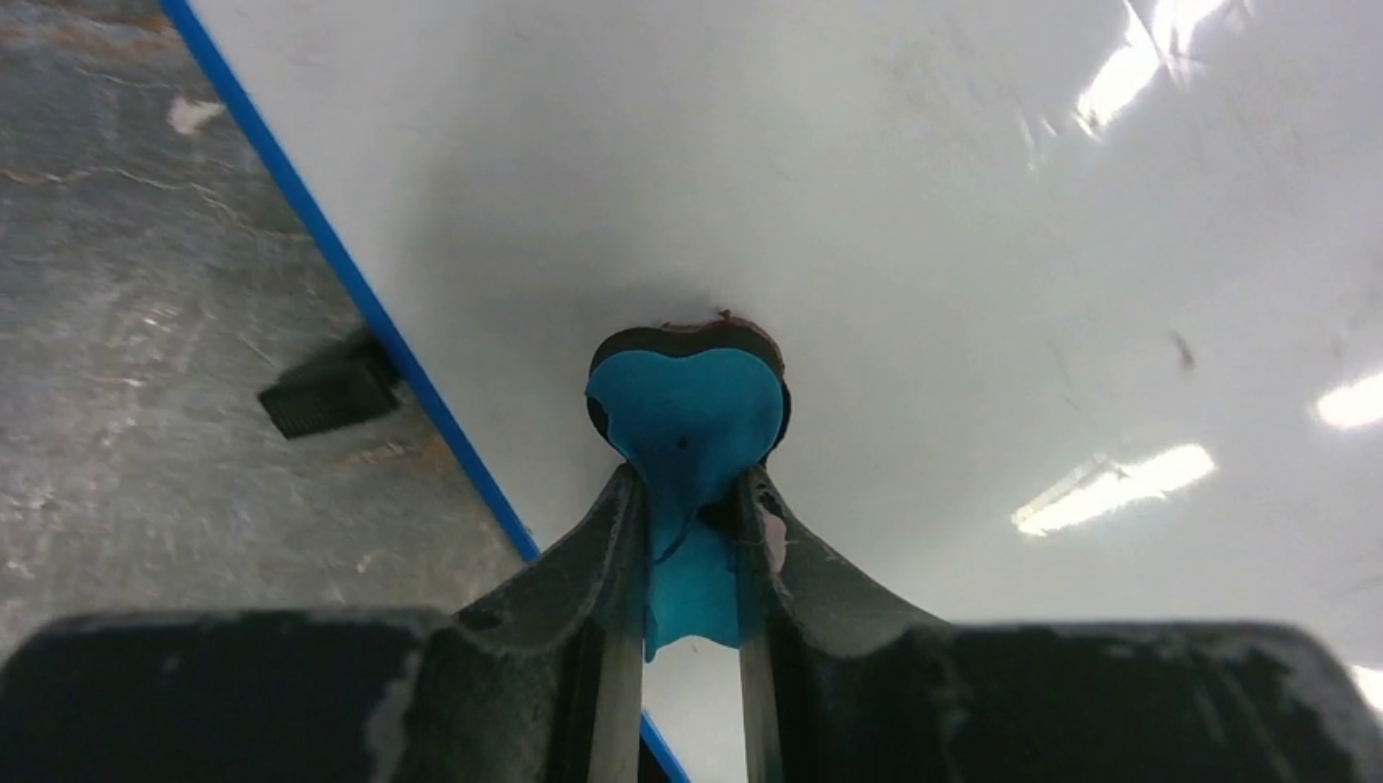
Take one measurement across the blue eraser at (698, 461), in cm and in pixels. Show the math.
True span ≈ 6.7 cm
Endpoints: (676, 329), (730, 647)
Span in the image = √((730 - 676)² + (647 - 329)²) = 323 px
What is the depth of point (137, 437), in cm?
15.8
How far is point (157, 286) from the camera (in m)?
0.157
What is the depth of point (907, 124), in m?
0.115
